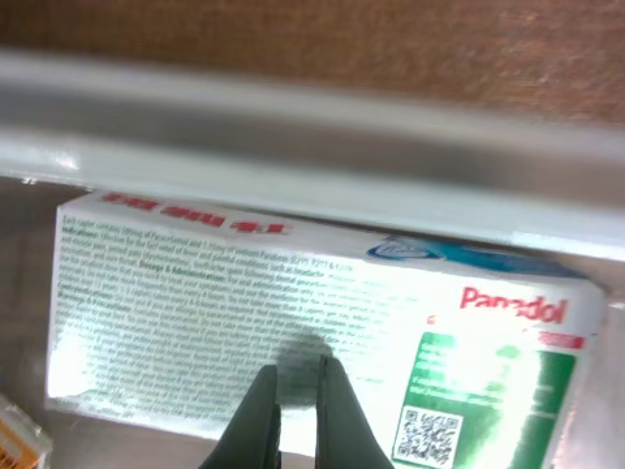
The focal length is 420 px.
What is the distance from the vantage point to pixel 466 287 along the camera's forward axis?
98 mm

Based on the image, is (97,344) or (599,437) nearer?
(97,344)

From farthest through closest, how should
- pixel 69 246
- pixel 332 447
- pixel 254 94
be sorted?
pixel 254 94 → pixel 69 246 → pixel 332 447

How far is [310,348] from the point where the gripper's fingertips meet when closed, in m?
0.011

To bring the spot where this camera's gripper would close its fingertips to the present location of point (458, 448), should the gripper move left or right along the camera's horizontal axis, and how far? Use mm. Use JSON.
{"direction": "right", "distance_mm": 42}

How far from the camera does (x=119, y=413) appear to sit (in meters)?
0.101

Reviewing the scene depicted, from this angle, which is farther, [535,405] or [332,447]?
[535,405]

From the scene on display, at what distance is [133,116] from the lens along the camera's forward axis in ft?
0.385

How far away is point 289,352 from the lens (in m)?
0.098

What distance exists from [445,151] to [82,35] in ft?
0.355

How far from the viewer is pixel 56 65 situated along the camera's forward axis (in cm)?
11.5

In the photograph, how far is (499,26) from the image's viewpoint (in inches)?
4.67

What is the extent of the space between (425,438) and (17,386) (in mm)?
120

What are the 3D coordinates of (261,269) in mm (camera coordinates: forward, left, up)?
(96, 12, -8)

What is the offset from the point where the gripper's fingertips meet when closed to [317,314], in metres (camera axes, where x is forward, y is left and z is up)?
(0.003, -0.008, 0.016)

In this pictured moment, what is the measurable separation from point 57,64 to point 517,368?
0.476 feet

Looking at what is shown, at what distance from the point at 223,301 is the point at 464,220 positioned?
0.072 metres

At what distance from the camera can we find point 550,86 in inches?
4.75

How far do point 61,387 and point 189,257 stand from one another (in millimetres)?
47

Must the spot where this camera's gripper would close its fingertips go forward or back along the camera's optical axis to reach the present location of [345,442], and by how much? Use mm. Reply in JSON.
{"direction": "back", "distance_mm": 33}

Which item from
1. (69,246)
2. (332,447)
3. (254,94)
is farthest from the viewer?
(254,94)

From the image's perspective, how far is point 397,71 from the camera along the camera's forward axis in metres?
0.119

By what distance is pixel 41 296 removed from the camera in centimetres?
12.1

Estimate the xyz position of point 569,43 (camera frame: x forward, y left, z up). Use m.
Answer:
(0.120, -0.070, 0.052)

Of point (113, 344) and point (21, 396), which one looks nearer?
point (113, 344)

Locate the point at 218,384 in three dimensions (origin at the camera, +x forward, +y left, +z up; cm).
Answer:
(10.0, 2.3, -3.6)

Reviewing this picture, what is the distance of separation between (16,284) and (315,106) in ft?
0.341
